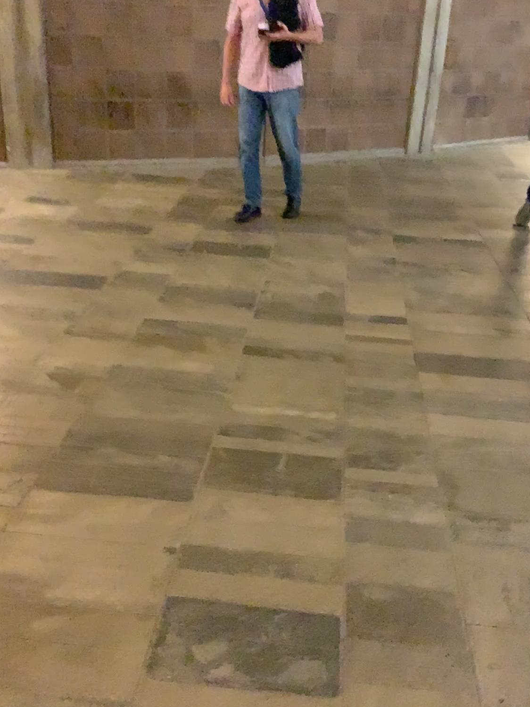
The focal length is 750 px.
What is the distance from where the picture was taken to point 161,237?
474cm

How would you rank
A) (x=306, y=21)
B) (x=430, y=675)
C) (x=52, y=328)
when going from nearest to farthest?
(x=430, y=675) → (x=52, y=328) → (x=306, y=21)

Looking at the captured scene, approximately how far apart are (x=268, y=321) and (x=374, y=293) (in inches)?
27.9

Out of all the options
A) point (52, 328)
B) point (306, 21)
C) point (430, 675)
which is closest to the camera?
point (430, 675)

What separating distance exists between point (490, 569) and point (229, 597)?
724mm

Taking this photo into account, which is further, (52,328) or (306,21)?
(306,21)

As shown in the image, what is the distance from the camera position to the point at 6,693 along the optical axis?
166 centimetres

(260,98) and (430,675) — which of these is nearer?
(430,675)

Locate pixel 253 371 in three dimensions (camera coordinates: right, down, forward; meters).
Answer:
(-0.05, 0.07, 3.13)

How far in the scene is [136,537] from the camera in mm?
2145

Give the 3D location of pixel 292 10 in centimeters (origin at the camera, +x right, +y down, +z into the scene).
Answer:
(17, -214, 465)

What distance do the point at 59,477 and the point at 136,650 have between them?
0.77m

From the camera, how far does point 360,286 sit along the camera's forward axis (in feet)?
13.4

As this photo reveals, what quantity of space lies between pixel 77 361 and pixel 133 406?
471 mm

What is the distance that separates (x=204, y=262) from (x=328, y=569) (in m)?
2.60

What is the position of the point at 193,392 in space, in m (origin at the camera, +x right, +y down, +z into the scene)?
(-0.28, 0.15, 2.94)

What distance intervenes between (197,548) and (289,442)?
634 millimetres

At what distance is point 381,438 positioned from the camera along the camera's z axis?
269 cm

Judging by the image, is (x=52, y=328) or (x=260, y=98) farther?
(x=260, y=98)

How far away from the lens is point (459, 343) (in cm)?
347

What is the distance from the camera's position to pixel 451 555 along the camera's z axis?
213cm

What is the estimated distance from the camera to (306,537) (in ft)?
7.15

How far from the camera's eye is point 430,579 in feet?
6.69
